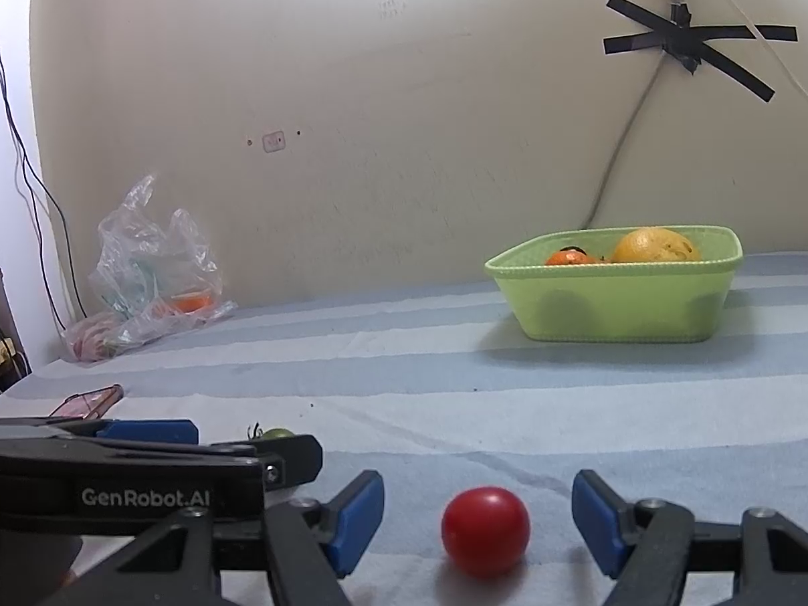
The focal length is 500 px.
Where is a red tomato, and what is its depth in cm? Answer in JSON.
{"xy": [486, 530], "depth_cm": 14.6}
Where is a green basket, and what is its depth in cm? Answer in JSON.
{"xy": [622, 315], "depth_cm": 29.6}
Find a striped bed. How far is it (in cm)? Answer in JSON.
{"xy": [722, 415], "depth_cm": 21.0}
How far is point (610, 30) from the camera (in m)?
0.436
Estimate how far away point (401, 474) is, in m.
0.214
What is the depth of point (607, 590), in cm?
13.9
